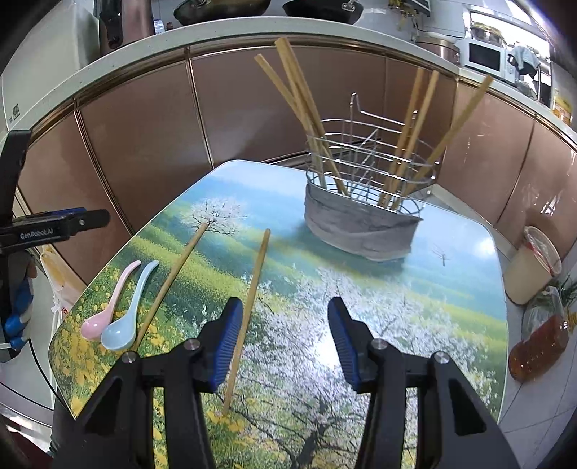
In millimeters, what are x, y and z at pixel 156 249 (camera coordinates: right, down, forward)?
(-198, 10, 300)

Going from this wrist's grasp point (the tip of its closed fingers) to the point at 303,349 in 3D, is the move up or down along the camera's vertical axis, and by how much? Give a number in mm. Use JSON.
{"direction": "down", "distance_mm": 64}

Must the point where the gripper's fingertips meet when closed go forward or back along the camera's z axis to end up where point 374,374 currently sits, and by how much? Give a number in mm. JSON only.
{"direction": "back", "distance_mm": 67}

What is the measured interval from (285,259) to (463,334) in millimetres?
238

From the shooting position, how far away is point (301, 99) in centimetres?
18.5

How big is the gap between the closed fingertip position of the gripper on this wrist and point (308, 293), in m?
0.111

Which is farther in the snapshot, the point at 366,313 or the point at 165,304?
the point at 165,304

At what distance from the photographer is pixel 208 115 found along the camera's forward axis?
0.398 metres

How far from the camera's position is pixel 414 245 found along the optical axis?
270 mm

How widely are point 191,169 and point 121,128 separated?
19.8 centimetres

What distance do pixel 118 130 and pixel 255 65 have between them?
0.321m

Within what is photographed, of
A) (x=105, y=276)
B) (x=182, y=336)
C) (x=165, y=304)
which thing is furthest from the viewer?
(x=105, y=276)

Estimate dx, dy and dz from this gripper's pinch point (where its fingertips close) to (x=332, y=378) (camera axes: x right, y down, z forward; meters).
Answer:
(0.042, 0.086, 0.040)

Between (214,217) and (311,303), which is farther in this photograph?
(214,217)

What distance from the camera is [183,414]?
0.144ft

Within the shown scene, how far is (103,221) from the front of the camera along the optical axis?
167 mm

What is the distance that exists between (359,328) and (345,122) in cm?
62.4

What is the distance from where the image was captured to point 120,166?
14.33 inches

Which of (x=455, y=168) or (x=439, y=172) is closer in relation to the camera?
(x=455, y=168)

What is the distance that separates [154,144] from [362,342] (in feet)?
1.633

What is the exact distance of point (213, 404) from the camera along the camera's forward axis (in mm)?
156

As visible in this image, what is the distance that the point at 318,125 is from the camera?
206mm

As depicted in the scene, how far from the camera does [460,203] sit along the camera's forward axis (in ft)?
3.069

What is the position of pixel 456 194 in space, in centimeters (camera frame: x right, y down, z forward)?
(95.3, -26.8, 93.9)

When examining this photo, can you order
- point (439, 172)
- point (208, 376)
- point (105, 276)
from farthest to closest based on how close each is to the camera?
point (439, 172)
point (105, 276)
point (208, 376)

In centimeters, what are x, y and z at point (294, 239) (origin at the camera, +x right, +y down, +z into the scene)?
(1.2, -0.5, 29.5)

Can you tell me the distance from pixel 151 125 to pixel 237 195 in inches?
9.92
